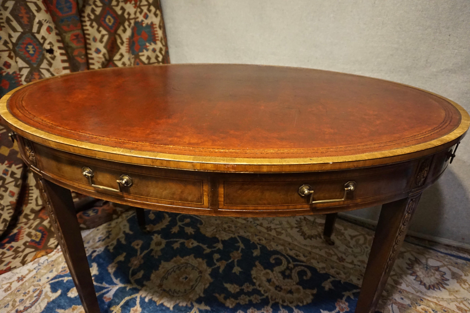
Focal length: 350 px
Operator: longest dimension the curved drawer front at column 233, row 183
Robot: approx. 0.867 meters
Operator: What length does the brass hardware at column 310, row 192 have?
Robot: approx. 0.117 meters
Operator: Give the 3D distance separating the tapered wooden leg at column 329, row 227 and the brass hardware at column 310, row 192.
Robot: approx. 0.918 meters
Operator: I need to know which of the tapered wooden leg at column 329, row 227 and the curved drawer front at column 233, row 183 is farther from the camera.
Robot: the tapered wooden leg
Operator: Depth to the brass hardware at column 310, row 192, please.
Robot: approx. 0.708 meters
